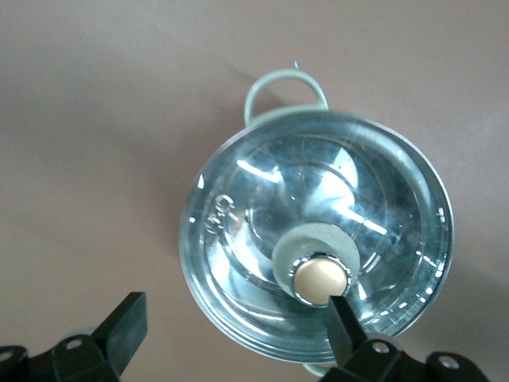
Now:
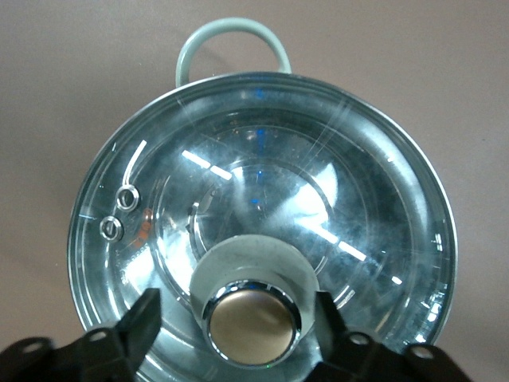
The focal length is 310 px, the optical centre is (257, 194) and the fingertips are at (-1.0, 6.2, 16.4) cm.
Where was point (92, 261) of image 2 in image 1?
[192, 249]
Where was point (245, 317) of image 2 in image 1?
[315, 275]
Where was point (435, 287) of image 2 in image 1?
[439, 250]
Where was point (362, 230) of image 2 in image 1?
[382, 211]
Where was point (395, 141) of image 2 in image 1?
[403, 150]
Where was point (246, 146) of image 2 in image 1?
[288, 154]
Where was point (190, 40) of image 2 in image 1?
[254, 89]
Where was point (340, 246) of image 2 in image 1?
[365, 224]
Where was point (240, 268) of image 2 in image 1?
[307, 245]
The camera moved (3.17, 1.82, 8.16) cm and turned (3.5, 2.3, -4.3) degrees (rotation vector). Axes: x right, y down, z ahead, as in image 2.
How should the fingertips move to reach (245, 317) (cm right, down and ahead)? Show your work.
Same point in image 1: (315, 275)
Lens distortion: small
With the camera's turn undone = (315, 275) rotated by (-3.5, -2.3, 4.3) degrees = (296, 299)
Disparity in x = 296 − 245 = 51 px
Pixels from centre = 296 − 257 = 39 px
Depth = (focal length × move right − pixels from centre × move ahead) / disparity = (310 × 3.17 − 39 × 8.16) / 51 = (982.7 − 318.24) / 51 = 664.46 / 51 = 13.0 cm
Right of the camera = (x − centre x) × depth / focal length = (245 − 257) × 13.0 / 310 = -0.5 cm
Down from the camera = (y − centre y) × depth / focal length = (317 − 194) × 13.0 / 310 = 5.2 cm
Offset = (right, down, depth) − fingertips = (-0.5, 5.2, 13.0) − (-1.0, 6.2, 16.4) = (0.5, -1.0, -3.4) cm
Would closing now pinch that exact spot? maybe
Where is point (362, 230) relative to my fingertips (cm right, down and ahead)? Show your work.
Same point in image 1: (382, 211)
Lens distortion: small
With the camera's turn undone = (382, 211) rotated by (-3.5, -2.3, 4.3) degrees = (366, 238)
Disparity in y = 238 − 230 = 8 px, too small to triangulate
Estimated depth ≈ 20.4 cm
Right of the camera = (x − centre x) × depth / focal length = (362 − 257) × 20.4 / 310 = 6.9 cm
Down from the camera = (y − centre y) × depth / focal length = (230 − 194) × 20.4 / 310 = 2.4 cm
Offset = (right, down, depth) − fingertips = (6.9, 2.4, 20.4) − (-1.0, 6.2, 16.4) = (7.9, -3.8, 4.0) cm
Would closing now pinch that exact spot? no
